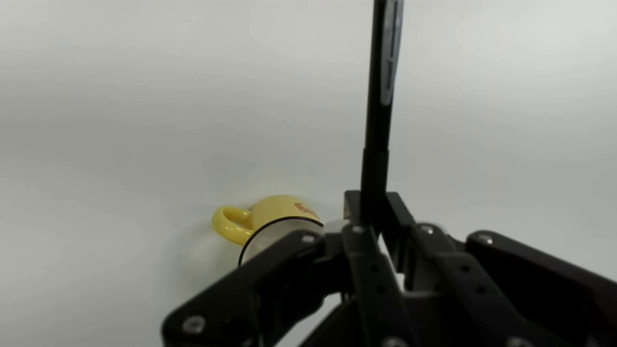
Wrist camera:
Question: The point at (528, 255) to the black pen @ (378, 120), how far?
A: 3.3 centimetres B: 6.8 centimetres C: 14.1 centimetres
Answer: B

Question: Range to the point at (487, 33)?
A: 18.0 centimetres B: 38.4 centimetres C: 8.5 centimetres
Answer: B

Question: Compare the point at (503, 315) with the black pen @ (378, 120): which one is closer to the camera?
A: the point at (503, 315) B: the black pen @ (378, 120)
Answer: A

